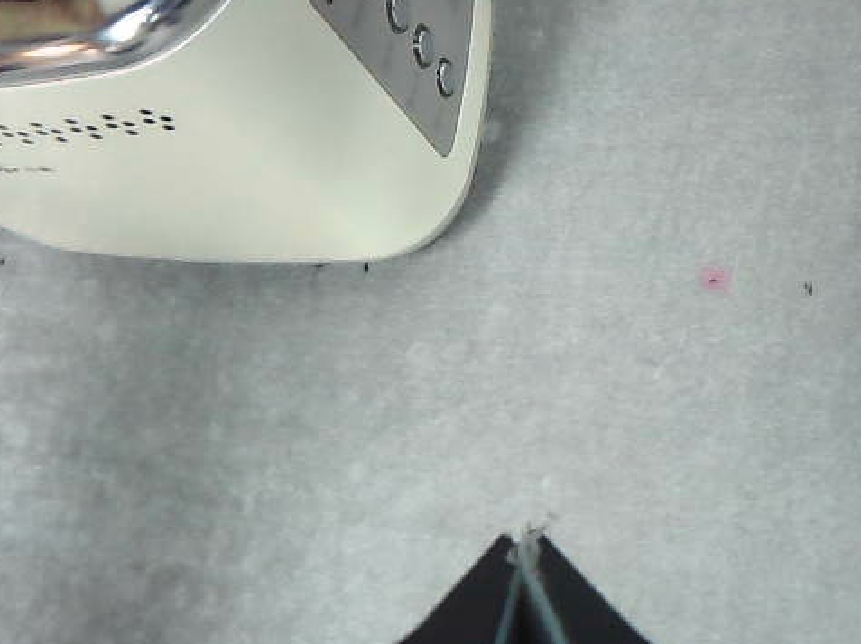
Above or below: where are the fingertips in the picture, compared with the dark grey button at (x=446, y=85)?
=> below
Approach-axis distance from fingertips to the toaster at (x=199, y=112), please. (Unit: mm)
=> 132
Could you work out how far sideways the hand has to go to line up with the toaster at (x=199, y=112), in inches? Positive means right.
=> -3.8
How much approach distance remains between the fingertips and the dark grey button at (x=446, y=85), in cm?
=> 21.9
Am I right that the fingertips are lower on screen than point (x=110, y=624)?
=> no
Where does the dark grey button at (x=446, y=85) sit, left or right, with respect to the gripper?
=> left
